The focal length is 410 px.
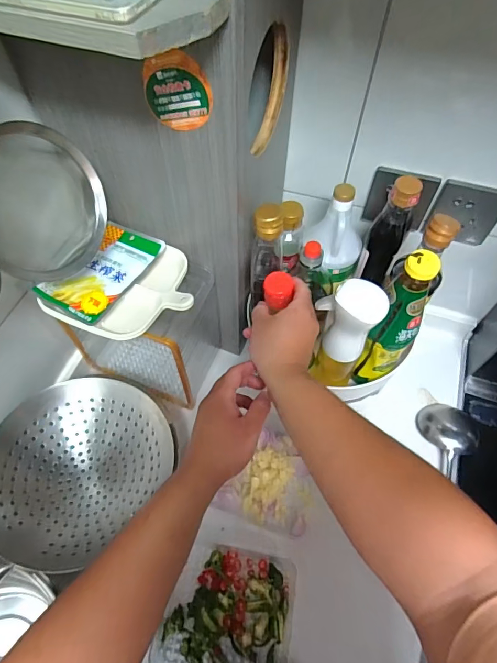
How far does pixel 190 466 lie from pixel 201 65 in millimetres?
349

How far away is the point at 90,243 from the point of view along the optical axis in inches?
18.53

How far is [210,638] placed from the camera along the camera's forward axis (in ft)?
1.700

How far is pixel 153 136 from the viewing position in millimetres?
424

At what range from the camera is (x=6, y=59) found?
1.330 ft

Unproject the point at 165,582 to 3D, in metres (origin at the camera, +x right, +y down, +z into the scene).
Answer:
(-0.069, 0.209, 0.336)

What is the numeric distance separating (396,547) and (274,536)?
1.111 feet

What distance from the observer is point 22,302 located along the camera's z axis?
1.763 feet

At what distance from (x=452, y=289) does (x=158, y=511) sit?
0.766m

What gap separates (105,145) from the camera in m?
0.463

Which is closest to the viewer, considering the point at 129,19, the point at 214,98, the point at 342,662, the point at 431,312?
the point at 129,19

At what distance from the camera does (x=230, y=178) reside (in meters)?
0.432

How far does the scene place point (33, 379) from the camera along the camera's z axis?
2.032 ft

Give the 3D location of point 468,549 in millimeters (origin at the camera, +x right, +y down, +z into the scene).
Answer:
(141, 140, 268)

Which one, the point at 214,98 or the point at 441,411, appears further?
the point at 441,411

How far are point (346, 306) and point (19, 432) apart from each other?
480mm

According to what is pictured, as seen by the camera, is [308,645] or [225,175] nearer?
[225,175]

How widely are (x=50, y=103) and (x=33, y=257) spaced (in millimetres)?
172

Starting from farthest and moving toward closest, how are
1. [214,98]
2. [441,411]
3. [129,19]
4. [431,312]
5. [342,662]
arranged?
1. [431,312]
2. [441,411]
3. [342,662]
4. [214,98]
5. [129,19]

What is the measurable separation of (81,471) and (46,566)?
0.434ft

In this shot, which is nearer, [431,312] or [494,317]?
[494,317]

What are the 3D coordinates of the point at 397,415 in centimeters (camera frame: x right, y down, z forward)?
(32.4, 18.3, 90.3)

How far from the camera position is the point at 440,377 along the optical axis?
0.827 metres
